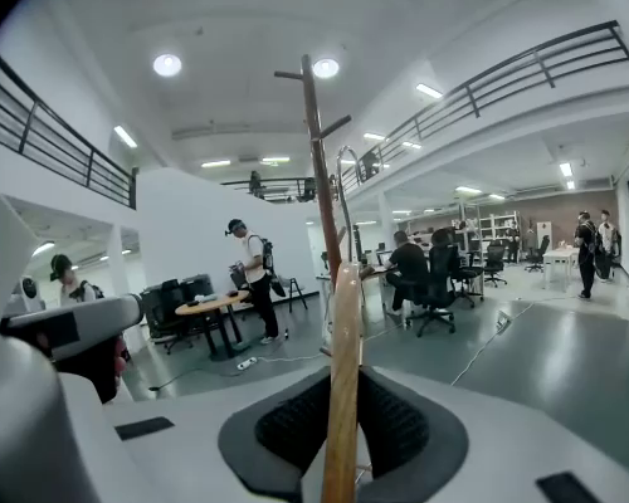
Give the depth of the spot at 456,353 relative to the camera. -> Around 1403 millimeters.
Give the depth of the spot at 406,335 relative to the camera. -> Around 2072 millimeters.
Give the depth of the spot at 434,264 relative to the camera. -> Around 1853 millimeters.
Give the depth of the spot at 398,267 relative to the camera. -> Around 2317 millimeters.
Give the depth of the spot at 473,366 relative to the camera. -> Around 1142 millimeters.
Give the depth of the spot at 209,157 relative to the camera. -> Around 5581 millimeters.
